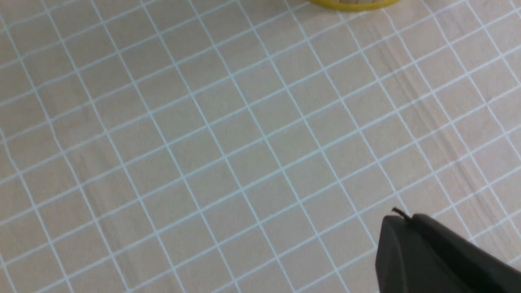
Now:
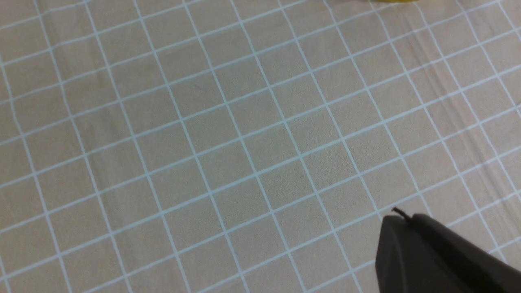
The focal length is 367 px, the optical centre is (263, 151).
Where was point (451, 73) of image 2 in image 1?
[421, 76]
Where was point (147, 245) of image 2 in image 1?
[145, 265]
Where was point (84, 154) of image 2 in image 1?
[79, 184]
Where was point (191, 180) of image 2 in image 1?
[180, 200]
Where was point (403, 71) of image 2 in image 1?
[376, 79]
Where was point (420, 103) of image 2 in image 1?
[393, 108]
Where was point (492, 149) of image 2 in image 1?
[464, 146]
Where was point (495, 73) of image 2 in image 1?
[465, 72]
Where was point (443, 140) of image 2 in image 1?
[417, 141]
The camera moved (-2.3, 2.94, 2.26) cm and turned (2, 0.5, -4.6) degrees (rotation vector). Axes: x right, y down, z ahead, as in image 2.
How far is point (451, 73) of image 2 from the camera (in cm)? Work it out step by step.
In image 1: (421, 76)
Lens distortion: small
With the camera's turn undone = (421, 76) rotated by (-2, -0.5, 4.6) degrees = (421, 102)
Disparity in x = 421 - 451 = -30 px
Pixels from centre = 421 - 263 = 158 px
Depth = (focal length * move right - pixels from centre * move ahead) / disparity = (367 * (-2.3) - 158 * 2.26) / (-30) = (-844.1 - 357.08) / (-30) = -1201.18 / (-30) = 40.0 cm
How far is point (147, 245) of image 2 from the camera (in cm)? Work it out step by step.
In image 1: (145, 265)
Lens distortion: small
With the camera's turn undone = (145, 265) rotated by (-2, -0.5, 4.6) degrees = (131, 269)
Disparity in y = 269 - 245 = 24 px
Pixels from centre = 269 - 151 = 118 px
Depth = (focal length * move down - pixels from centre * move ahead) / disparity = (367 * 2.94 - 118 * 2.26) / 24 = (1078.98 - 266.68) / 24 = 812.3 / 24 = 33.8 cm
